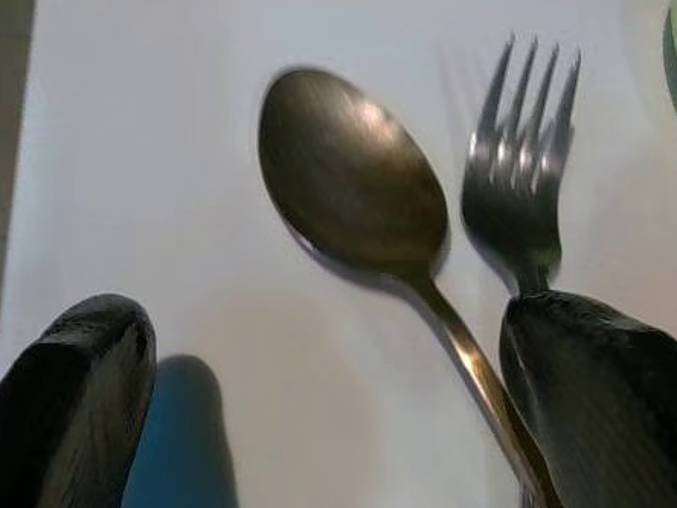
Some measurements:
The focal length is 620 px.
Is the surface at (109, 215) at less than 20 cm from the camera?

Yes.

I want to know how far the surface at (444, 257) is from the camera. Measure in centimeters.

14.0

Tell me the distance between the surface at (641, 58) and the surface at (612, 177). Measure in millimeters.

58

